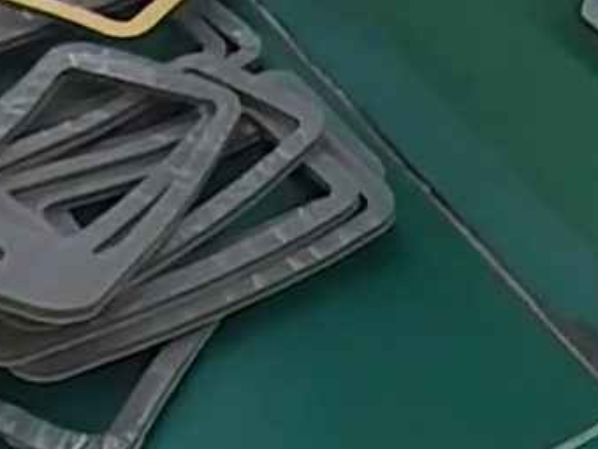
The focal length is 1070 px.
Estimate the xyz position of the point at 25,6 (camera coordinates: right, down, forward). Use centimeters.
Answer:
(-13.9, -11.1, 54.5)

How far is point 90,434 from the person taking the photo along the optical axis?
1.255 feet

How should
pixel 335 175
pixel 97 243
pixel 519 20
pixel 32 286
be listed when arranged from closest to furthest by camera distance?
1. pixel 32 286
2. pixel 97 243
3. pixel 335 175
4. pixel 519 20

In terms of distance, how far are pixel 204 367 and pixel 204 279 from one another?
3.5cm

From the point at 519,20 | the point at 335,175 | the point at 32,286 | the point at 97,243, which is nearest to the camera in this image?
the point at 32,286

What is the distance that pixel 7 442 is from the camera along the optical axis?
38.2 centimetres

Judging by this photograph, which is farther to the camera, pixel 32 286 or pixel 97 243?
pixel 97 243

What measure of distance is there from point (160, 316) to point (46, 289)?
0.177 ft

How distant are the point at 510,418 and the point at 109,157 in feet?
0.677

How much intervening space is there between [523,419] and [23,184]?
22.6 centimetres

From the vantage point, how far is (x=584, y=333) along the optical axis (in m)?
0.423

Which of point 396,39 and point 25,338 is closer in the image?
point 25,338

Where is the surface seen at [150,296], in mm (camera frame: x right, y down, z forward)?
(-56, 27, 408)

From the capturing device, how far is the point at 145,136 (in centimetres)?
48.7

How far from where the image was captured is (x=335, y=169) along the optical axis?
46.3 centimetres

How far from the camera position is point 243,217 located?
1.461ft

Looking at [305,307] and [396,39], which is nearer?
[305,307]

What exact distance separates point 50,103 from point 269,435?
0.647ft

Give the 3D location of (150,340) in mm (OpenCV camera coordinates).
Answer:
(-55, 43, 403)

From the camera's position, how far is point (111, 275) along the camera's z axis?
0.383 m

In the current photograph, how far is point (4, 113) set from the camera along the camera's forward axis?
1.562 feet

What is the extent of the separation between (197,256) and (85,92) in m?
0.123

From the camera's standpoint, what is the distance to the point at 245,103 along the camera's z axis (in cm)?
49.0
